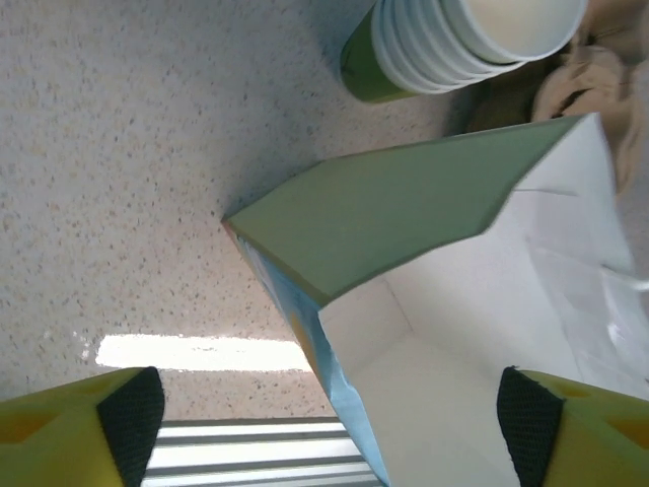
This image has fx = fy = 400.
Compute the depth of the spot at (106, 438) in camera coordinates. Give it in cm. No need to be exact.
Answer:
7 centimeters from the camera.
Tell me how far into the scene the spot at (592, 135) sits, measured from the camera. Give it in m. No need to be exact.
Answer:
It's 0.13 meters away.
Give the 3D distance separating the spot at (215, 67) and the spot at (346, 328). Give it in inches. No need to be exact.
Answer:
11 inches
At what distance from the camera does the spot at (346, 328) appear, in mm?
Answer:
Roughly 402 millimeters.
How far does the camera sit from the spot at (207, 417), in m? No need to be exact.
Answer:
The depth is 0.37 meters.
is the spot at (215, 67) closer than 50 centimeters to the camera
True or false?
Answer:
True
